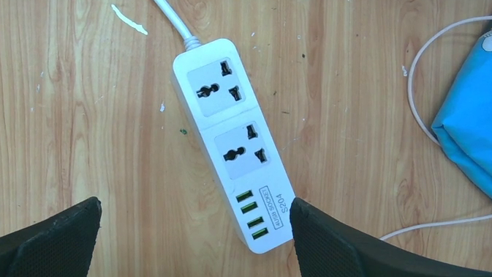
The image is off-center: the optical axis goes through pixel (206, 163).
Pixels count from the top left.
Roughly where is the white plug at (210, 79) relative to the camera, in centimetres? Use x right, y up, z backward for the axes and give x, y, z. [0.3, 6.0, -22.6]
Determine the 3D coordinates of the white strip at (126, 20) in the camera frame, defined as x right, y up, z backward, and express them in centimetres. [-6.2, 11.1, -24.4]
